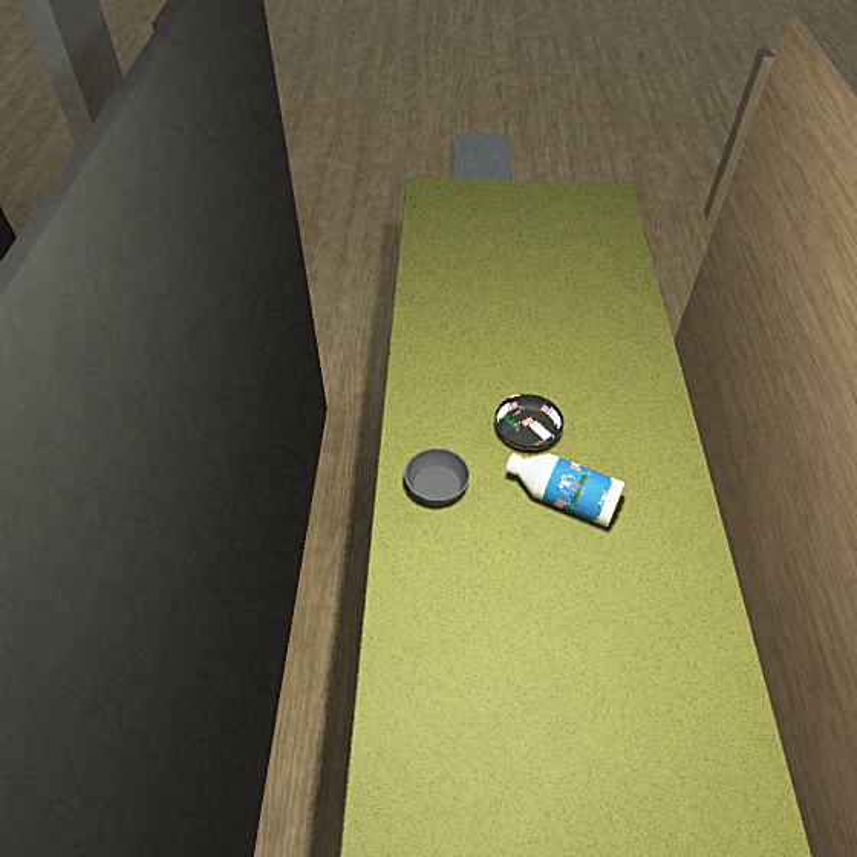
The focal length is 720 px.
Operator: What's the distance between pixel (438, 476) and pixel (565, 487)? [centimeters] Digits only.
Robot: 19.9
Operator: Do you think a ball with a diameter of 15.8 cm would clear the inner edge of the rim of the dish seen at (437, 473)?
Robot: Nope
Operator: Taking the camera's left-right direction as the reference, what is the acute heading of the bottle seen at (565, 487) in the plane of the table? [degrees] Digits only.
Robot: 27
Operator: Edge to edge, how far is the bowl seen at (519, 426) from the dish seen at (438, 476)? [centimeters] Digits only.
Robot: 8.0
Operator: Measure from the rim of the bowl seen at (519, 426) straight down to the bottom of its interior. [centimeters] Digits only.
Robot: 2.3
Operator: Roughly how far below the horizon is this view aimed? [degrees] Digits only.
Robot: 50
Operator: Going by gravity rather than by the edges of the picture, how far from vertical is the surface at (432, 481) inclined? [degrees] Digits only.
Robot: 90
